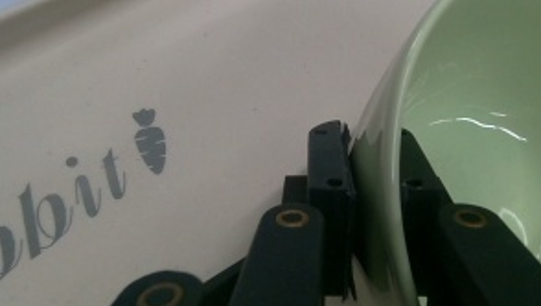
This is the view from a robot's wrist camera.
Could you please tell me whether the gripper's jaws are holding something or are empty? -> The jaws are holding something, as they are closed around the rim of a bowl.
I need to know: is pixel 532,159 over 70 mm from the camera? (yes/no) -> Yes.
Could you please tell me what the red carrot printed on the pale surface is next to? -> The printed carrot is actually grey rather than red, and it is next to some grey lettering.
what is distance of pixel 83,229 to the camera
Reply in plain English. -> Roughly 116 mm from the viewpoint.
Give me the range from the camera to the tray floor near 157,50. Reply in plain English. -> Maybe 131 mm.
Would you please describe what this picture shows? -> A black gripper is pinching the rim of a light green bowl over a pale surface printed with grey lettering and a small carrot.
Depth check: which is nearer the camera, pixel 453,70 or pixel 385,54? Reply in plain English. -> Pixel 453,70 is closer to the camera.
